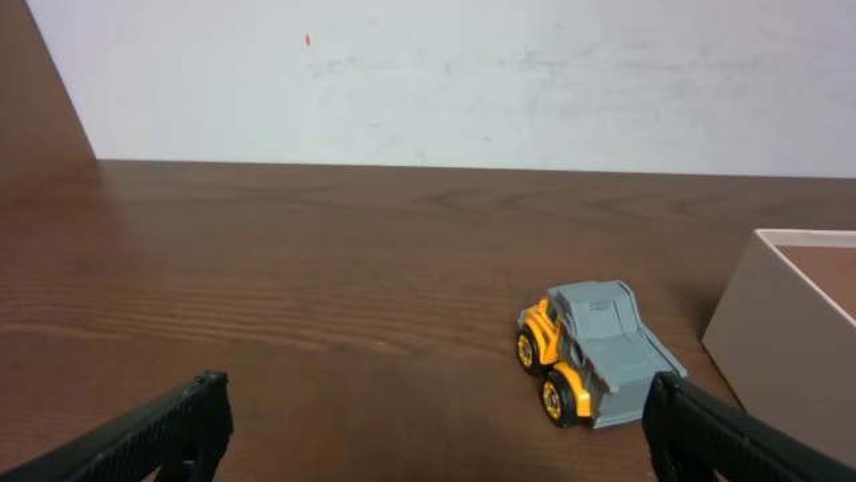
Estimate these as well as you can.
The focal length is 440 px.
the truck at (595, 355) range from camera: 24.2 cm
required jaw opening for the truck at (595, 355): 7.7 cm
